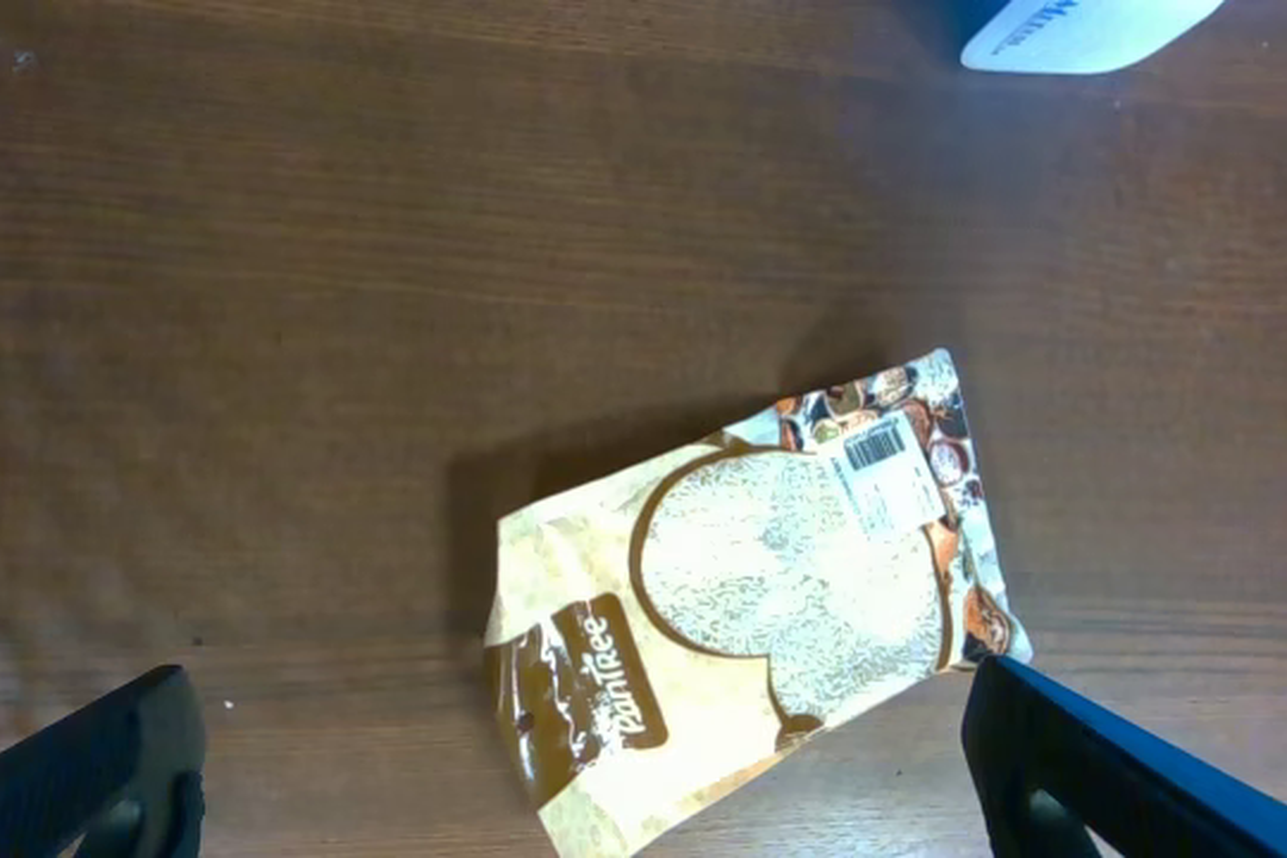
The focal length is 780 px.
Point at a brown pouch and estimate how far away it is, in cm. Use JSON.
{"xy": [754, 582], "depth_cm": 32.8}
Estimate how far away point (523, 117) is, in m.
0.318
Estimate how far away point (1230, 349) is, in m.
0.378
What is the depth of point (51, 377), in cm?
29.5
